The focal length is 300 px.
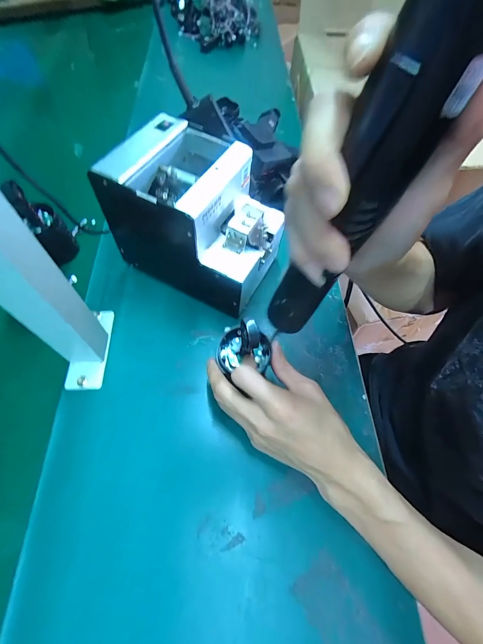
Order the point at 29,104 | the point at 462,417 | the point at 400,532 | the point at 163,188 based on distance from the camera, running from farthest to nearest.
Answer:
the point at 29,104 → the point at 163,188 → the point at 462,417 → the point at 400,532

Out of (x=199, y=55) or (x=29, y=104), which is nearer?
(x=199, y=55)

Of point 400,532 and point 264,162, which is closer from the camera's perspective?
point 400,532

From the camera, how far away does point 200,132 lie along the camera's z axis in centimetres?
34.1

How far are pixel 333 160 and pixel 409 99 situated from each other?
32mm

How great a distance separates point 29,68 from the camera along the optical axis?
103.8 cm

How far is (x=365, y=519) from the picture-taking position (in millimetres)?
250

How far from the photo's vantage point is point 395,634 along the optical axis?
0.826ft

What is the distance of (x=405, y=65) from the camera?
0.105 meters

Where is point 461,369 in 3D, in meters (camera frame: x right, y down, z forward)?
(0.194, 0.042, 0.265)

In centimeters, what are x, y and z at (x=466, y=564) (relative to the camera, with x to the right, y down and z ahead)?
(18.0, 19.4, 24.0)

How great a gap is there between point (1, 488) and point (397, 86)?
0.449 meters

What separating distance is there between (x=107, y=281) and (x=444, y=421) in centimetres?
43.1

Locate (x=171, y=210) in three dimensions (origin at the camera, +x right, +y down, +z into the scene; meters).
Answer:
(-0.066, -0.106, 0.285)

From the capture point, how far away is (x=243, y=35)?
2.511 feet

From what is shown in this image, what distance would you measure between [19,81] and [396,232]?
5.132ft

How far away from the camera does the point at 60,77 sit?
1.058 m

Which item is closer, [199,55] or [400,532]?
[400,532]

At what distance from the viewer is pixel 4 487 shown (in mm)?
313

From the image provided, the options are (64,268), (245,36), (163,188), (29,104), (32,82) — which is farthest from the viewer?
(29,104)

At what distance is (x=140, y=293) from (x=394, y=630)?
0.426m

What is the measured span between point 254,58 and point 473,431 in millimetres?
1009

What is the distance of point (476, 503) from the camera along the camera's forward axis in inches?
10.99
